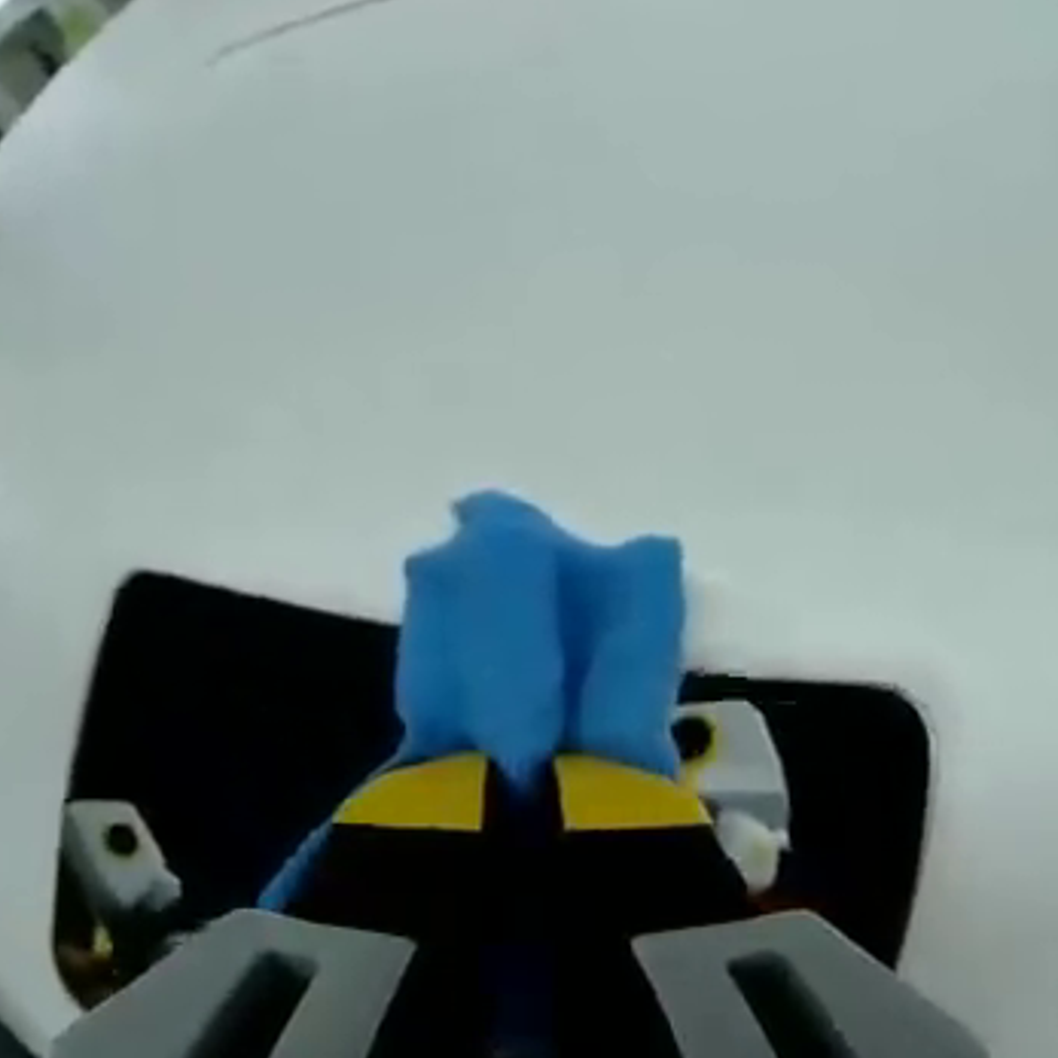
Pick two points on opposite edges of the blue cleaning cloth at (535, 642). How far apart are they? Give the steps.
Real span ≈ 5.1 cm
Edges: (405, 627), (677, 659)
Apparent span = √((677 - 405)² + (659 - 627)²) = 274 px
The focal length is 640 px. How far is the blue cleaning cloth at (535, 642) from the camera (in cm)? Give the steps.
Distance from the camera = focal length × real span / apparent span = 640 × 5.1 / 274 = 11.9 cm
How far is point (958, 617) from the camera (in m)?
0.118
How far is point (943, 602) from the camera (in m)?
0.121
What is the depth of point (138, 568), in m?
0.193
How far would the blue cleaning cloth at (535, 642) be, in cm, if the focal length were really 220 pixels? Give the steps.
Distance from the camera = focal length × real span / apparent span = 220 × 5.1 / 274 = 4.1 cm
